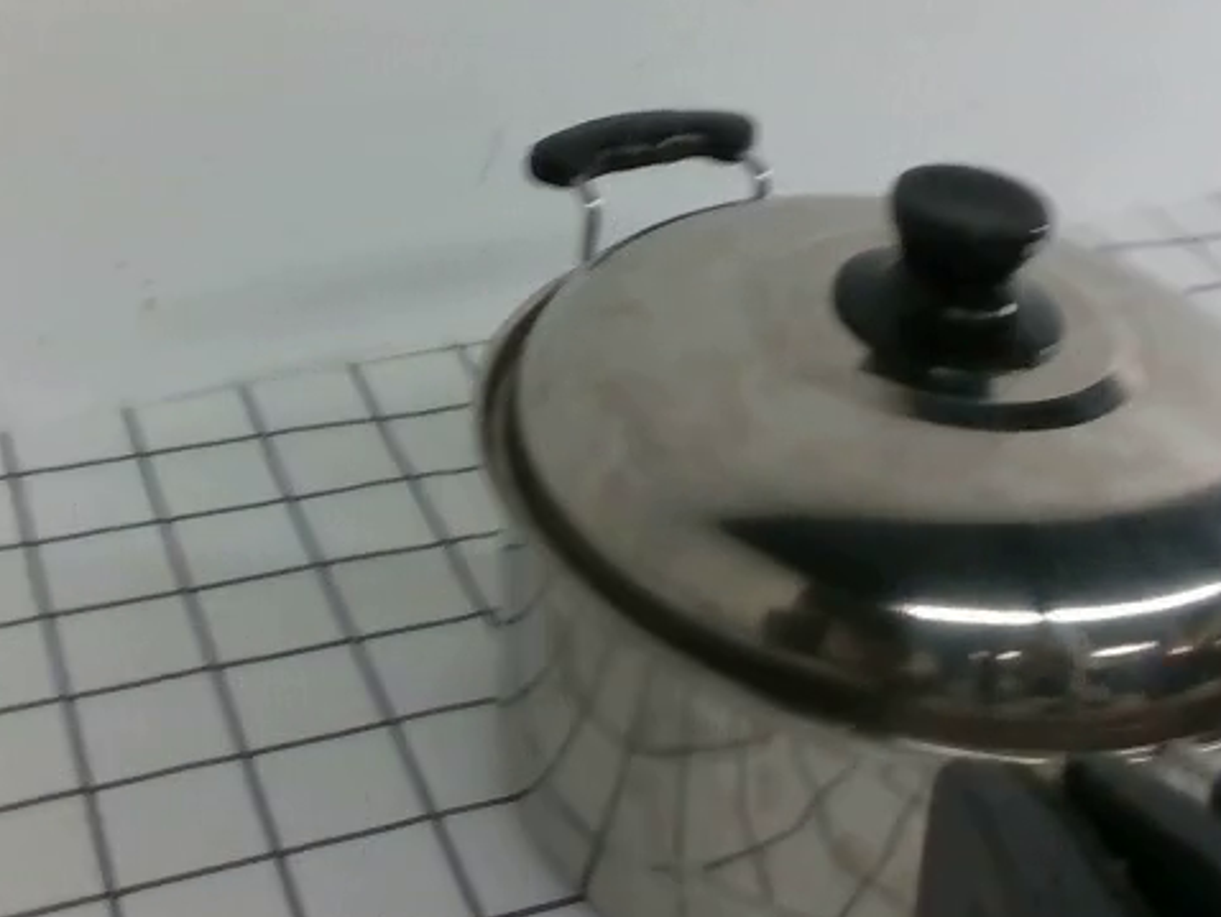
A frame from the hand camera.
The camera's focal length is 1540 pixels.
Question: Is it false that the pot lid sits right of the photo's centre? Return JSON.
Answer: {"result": "no"}

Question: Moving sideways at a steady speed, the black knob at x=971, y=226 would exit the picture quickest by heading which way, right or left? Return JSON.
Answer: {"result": "right"}

